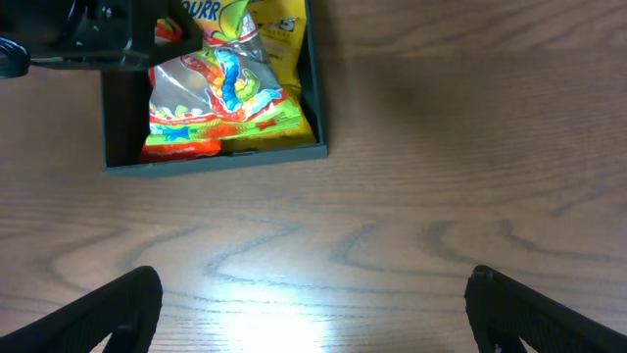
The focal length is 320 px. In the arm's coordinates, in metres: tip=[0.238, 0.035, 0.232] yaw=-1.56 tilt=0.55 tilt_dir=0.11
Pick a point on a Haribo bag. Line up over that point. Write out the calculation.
Haribo bag: at (218, 98)
Spot straight below the gripper: (325, 235)
Gap right in the picture ≈ -0.086 m
Gap up in the picture ≈ 0.117 m
Picture right, in the arm's axes = (cos(yaw), sin(yaw)) = (cos(-1.56), sin(-1.56)) = (0.011, -1.000)
Picture up, in the arm's axes = (-sin(yaw), cos(yaw)) = (1.000, 0.011)
Move = gap right · picture right + gap up · picture up = -0.086 · (0.011, -1.000) + 0.117 · (1.000, 0.011) = (0.116, 0.087) m
Target = tip + move = (0.238, 0.035) + (0.116, 0.087) = (0.354, 0.122) m
Distance to move = √(0.116² + 0.087²) = 0.145 m
Lined up before moving (within 0.02 m)? 0.145 ≥ 0.02, so no
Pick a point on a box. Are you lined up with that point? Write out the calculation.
Box: at (127, 88)
Spot straight below the gripper: (325, 235)
Gap right in the picture ≈ -0.199 m
Gap up in the picture ≈ 0.147 m
Picture right, in the arm's axes = (cos(yaw), sin(yaw)) = (cos(-1.56), sin(-1.56)) = (0.011, -1.000)
Picture up, in the arm's axes = (-sin(yaw), cos(yaw)) = (1.000, 0.011)
Move = gap right · picture right + gap up · picture up = -0.199 · (0.011, -1.000) + 0.147 · (1.000, 0.011) = (0.145, 0.201) m
Target = tip + move = (0.238, 0.035) + (0.145, 0.201) = (0.383, 0.236) m
Distance to move = √(0.145² + 0.201²) = 0.248 m
Lined up (within 0.02 m)? 0.248 ≥ 0.02, so no
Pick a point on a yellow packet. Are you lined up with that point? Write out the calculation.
Yellow packet: at (288, 16)
Spot straight below the gripper: (325, 235)
Gap right in the picture ≈ -0.037 m
Gap up in the picture ≈ 0.218 m
Picture right, in the arm's axes = (cos(yaw), sin(yaw)) = (cos(-1.56), sin(-1.56)) = (0.011, -1.000)
Picture up, in the arm's axes = (-sin(yaw), cos(yaw)) = (1.000, 0.011)
Move = gap right · picture right + gap up · picture up = -0.037 · (0.011, -1.000) + 0.218 · (1.000, 0.011) = (0.218, 0.039) m
Target = tip + move = (0.238, 0.035) + (0.218, 0.039) = (0.456, 0.074) m
Distance to move = √(0.218² + 0.039²) = 0.221 m
Lined up (within 0.02 m)? 0.221 ≥ 0.02, so no
